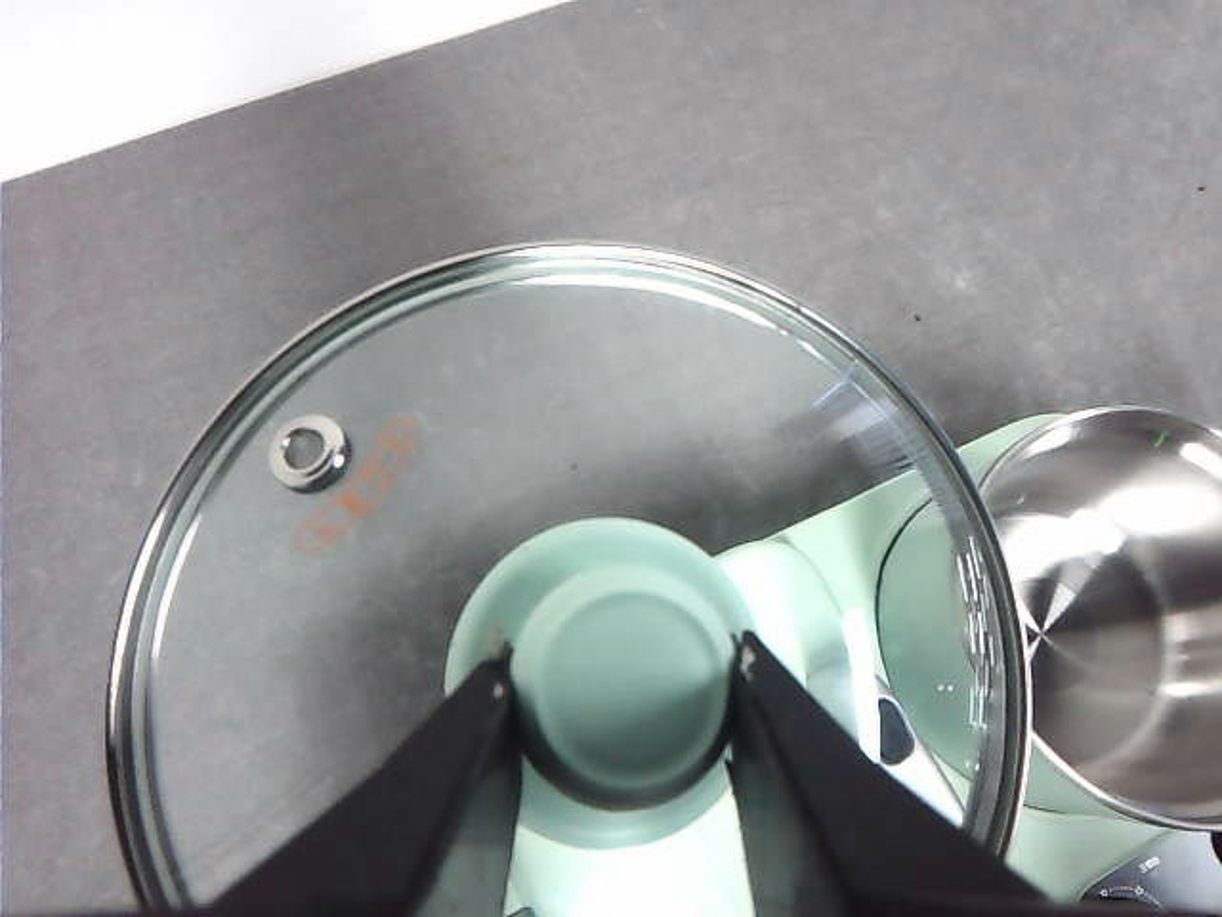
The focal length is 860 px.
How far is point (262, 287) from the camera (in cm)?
48.7
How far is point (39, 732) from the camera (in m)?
0.406
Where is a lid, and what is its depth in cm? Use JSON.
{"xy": [396, 486], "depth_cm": 15.0}
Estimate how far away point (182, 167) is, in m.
0.507
